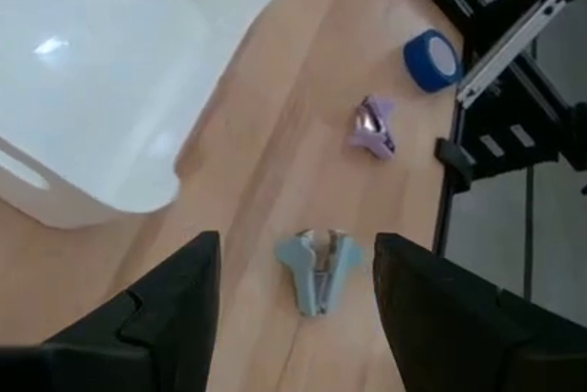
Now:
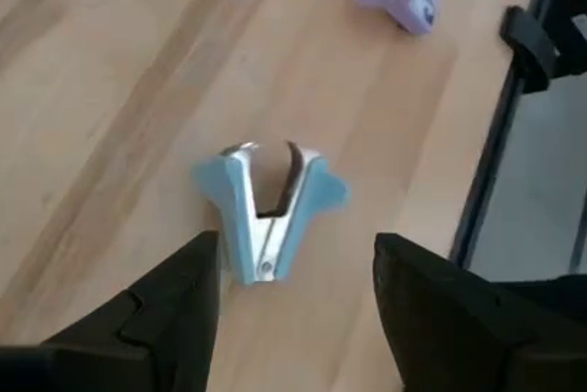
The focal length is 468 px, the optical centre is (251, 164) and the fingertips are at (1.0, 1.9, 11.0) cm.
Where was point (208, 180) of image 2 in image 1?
[285, 252]
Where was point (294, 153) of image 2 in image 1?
[332, 236]
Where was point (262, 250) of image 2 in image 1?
[318, 295]
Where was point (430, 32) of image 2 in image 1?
[393, 157]
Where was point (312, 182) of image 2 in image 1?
[345, 251]
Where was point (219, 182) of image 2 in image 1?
[296, 251]
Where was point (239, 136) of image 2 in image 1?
[297, 227]
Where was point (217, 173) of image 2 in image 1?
[294, 247]
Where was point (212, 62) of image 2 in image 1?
[276, 184]
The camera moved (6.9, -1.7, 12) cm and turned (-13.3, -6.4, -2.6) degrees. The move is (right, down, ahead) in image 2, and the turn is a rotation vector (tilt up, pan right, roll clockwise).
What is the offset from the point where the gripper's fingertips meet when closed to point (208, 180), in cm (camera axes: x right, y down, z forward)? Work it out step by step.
In image 1: (285, 252)
Lens distortion: small
Without the rotation = (285, 252) rotated by (13.3, 6.4, 2.6) degrees = (336, 145)
Disparity in x = 336 − 208 = 128 px
Pixels from centre = 336 − 251 = 85 px
Depth = (focal length × move right − pixels from centre × move ahead) ÷ disparity = (468 × 6.9 − 85 × 12) ÷ 128 = (3229.2 − 1020) ÷ 128 = 2209.2 ÷ 128 = 17.3 cm
Right of the camera = (x − centre x) × depth ÷ focal length = (208 − 251) × 17.3 ÷ 468 = -1.6 cm
Down from the camera = (y − centre y) × depth ÷ focal length = (180 − 164) × 17.3 ÷ 468 = 0.6 cm
Offset = (right, down, depth) − fingertips = (-1.6, 0.6, 17.3) − (1.0, 1.9, 11.0) = (-2.6, -1.3, 6.3) cm
Between the fingers? no
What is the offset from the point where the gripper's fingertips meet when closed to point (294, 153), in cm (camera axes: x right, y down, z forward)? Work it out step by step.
In image 1: (332, 236)
Lens distortion: small
Without the rotation = (332, 236) rotated by (13.3, 6.4, 2.6) degrees = (385, 132)
Disparity in x = 385 − 294 = 91 px
Pixels from centre = 385 − 251 = 134 px
Depth = (focal length × move right − pixels from centre × move ahead) ÷ disparity = (468 × 6.9 − 134 × 12) ÷ 91 = (3229.2 − 1608) ÷ 91 = 1621.2 ÷ 91 = 17.8 cm
Right of the camera = (x − centre x) × depth ÷ focal length = (294 − 251) × 17.8 ÷ 468 = 1.6 cm
Down from the camera = (y − centre y) × depth ÷ focal length = (153 − 164) × 17.8 ÷ 468 = -0.4 cm
Offset = (right, down, depth) − fingertips = (1.6, -0.4, 17.8) − (1.0, 1.9, 11.0) = (0.6, -2.3, 6.8) cm
Between the fingers? no
